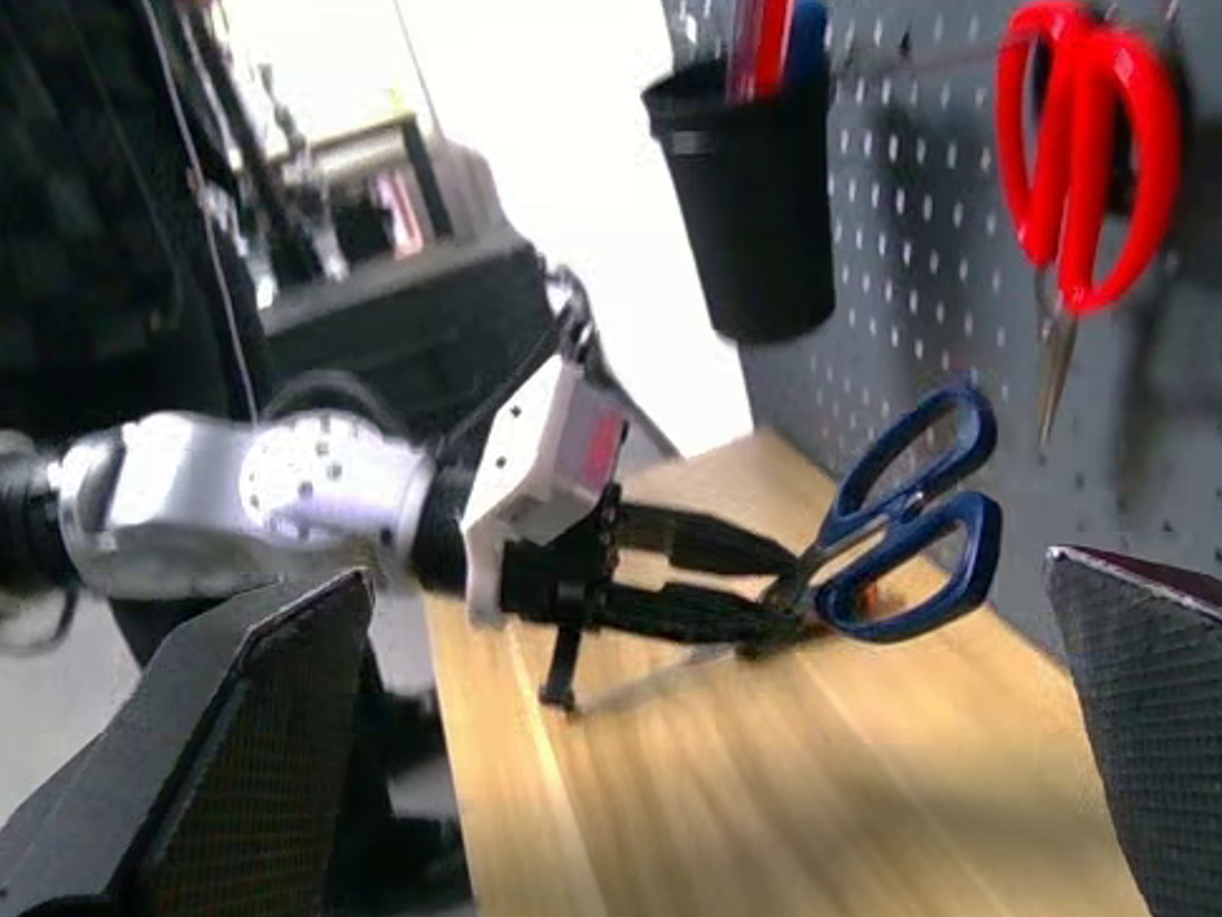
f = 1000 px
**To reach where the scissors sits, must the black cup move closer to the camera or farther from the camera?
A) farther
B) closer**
B

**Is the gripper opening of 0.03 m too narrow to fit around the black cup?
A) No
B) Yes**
B

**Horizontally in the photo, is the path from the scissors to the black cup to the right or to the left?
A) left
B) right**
A

